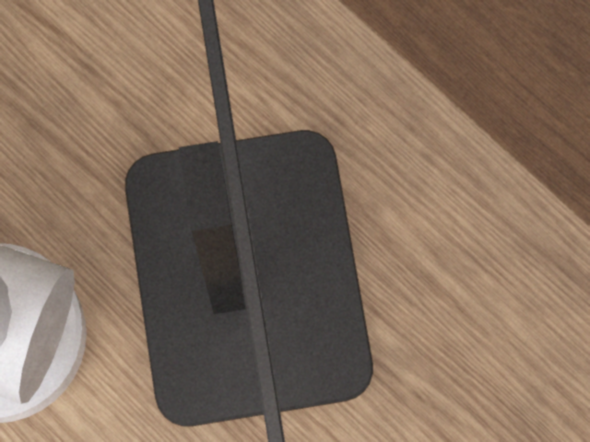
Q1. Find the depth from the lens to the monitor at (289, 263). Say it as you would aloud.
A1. Four feet.

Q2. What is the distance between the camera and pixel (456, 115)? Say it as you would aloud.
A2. Four feet.

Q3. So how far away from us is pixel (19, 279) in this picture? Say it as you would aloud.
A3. Four feet.

